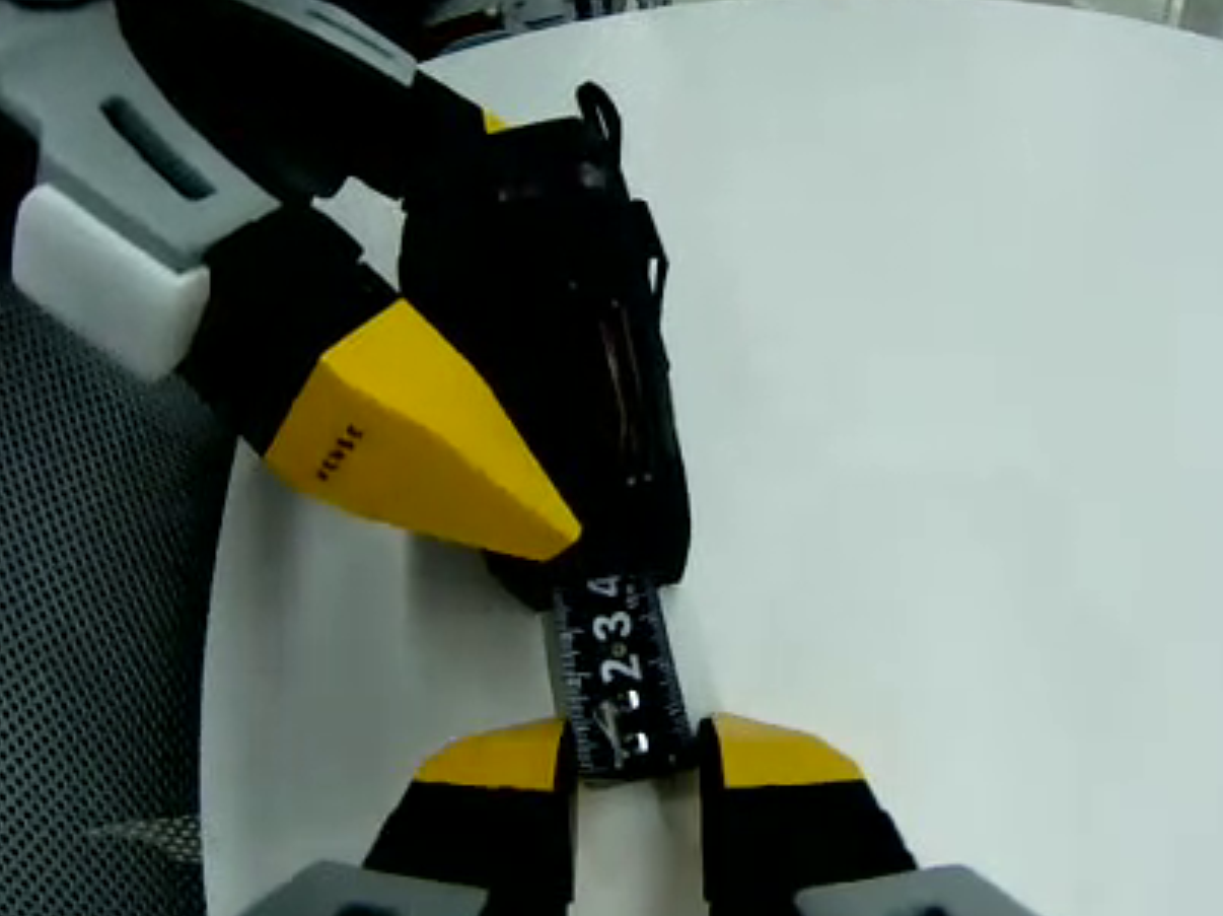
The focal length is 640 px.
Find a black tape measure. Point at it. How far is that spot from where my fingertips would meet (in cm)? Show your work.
Where the fingertips would meet: at (662, 712), depth ≈ 12.5 cm
Black tape measure: at (609, 622), depth ≈ 12.5 cm
Forward = object depth − fingertip depth = 12.5 − 12.5 = 0.0 cm
Right of the fingertips ≈ -1.1 cm
Down from the fingertips ≈ -2.1 cm
Distance = √(forward² + right² + down²) = √(0.0² + (-1.1)² + (-2.1)²) = 2.4 cm
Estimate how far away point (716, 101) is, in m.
0.29
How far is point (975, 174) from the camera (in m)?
0.24
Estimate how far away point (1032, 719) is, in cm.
11.3
